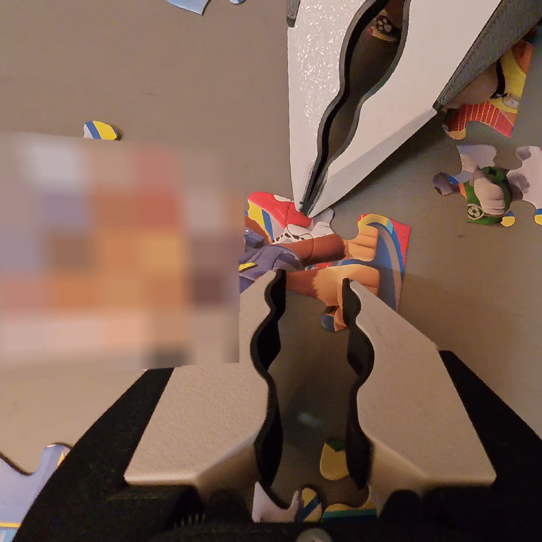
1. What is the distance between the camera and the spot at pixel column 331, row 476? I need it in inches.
5.0in
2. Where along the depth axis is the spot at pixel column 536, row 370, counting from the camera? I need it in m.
0.138m
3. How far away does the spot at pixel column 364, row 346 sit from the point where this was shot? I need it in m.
0.096m
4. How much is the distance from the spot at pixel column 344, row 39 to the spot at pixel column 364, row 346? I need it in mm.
104mm
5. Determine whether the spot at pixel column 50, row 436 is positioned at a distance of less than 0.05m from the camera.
nope
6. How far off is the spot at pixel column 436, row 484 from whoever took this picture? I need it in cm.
5.4cm
